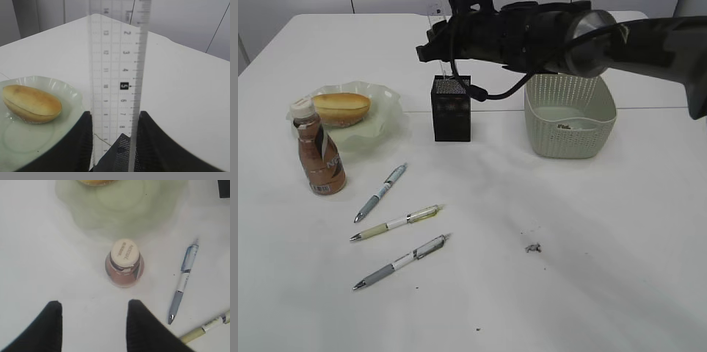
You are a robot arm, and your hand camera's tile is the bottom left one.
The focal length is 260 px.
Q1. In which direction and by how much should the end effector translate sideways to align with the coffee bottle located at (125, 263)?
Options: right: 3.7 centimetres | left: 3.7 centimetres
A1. right: 3.7 centimetres

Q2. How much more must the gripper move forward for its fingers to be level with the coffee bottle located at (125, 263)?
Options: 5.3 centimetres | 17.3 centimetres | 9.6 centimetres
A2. 17.3 centimetres

